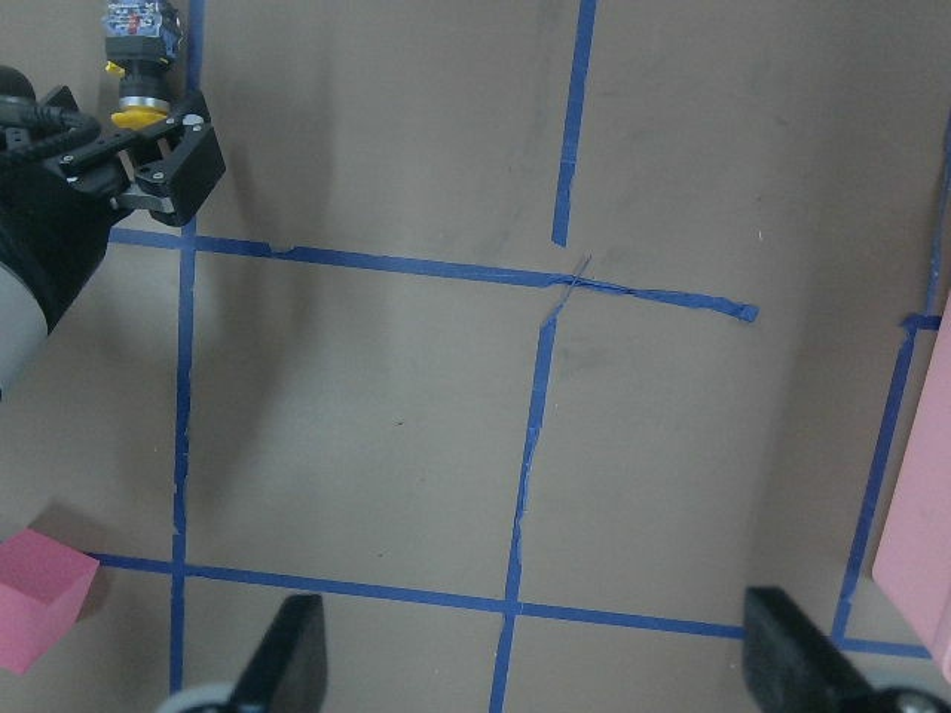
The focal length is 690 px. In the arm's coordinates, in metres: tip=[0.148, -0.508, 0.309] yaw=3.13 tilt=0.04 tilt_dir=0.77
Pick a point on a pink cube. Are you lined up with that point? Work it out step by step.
Pink cube: at (45, 575)
Going straight down, the gripper lands at: (511, 384)
Gap right in the image ~ -0.320 m
Gap up in the image ~ -0.121 m
Image right, in the arm's axes = (cos(yaw), sin(yaw)) = (cos(3.13), sin(3.13)) = (-1.000, 0.012)
Image up, in the arm's axes = (-sin(yaw), cos(yaw)) = (-0.012, -1.000)
Move = gap right * image right + gap up * image up = -0.320 * (-1.000, 0.012) + (-0.121) * (-0.012, -1.000) = (0.321, 0.117) m
New position = tip + move = (0.148, -0.508) + (0.321, 0.117) = (0.469, -0.391) m
Distance to move = sqrt(0.321**2 + 0.117**2) = 0.342 m
Lined up (within 0.02 m)? 0.342 >= 0.02, so no
